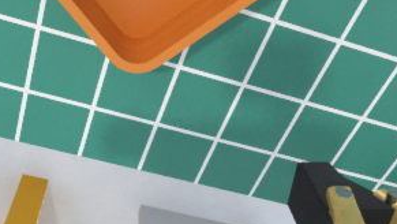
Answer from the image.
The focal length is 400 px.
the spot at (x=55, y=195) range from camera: 144.3 cm.
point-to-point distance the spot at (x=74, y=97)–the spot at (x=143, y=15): 9.0 cm.
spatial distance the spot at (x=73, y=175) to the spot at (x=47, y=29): 121.1 cm.
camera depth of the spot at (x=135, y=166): 36.0 cm.
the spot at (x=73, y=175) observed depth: 140.5 cm.
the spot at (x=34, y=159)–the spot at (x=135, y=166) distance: 112.3 cm.
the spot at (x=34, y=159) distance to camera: 134.6 cm.
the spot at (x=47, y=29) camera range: 28.3 cm.
